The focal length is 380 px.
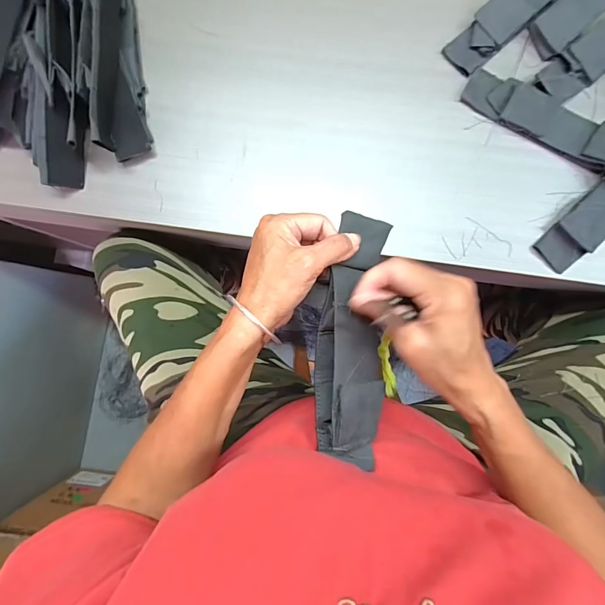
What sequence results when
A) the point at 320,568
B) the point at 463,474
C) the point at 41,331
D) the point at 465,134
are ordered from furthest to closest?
the point at 41,331, the point at 465,134, the point at 463,474, the point at 320,568

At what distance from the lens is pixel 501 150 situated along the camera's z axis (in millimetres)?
429

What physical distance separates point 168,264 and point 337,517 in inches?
14.59

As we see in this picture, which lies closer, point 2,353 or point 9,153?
point 9,153

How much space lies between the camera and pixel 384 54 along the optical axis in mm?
445

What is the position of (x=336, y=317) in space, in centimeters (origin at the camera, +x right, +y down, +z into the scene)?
(2.6, 1.0, 29.5)

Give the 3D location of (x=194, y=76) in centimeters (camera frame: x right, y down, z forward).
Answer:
(-13.5, -28.4, 46.1)

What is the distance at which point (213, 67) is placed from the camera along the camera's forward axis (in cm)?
46.4

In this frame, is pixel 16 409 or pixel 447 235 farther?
pixel 16 409

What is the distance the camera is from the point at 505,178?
1.413ft

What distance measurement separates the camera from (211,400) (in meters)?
0.294

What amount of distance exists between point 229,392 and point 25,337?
832mm

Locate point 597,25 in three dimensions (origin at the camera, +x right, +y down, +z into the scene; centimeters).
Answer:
(33.7, -31.8, 42.1)

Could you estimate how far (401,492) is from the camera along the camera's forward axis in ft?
0.852

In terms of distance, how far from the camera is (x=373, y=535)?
0.228 meters

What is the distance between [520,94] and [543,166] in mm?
85

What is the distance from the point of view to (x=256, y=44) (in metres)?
0.463

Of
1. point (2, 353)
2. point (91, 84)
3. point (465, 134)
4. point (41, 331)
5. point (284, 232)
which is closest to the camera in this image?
point (284, 232)

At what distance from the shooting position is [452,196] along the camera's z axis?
0.436 meters

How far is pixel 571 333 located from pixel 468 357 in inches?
12.97

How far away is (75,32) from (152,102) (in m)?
0.097

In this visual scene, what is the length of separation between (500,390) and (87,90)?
473 mm

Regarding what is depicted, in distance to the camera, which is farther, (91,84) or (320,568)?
(91,84)
